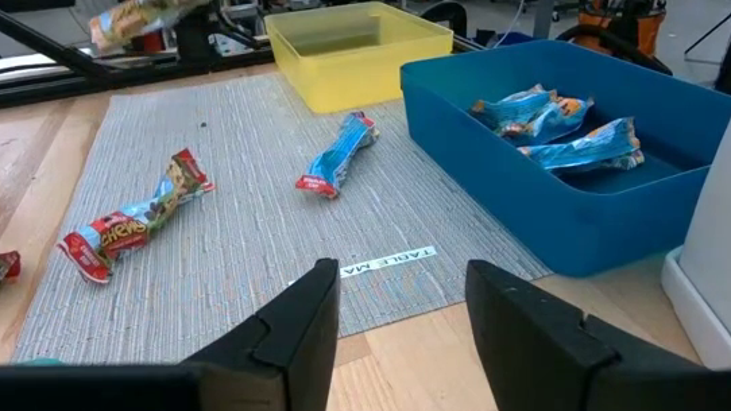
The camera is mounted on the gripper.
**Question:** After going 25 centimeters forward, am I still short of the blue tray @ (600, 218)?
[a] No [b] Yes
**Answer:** [a]

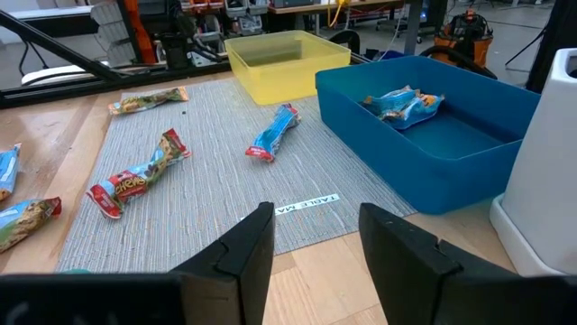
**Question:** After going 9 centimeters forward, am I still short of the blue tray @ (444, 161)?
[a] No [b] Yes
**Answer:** [b]

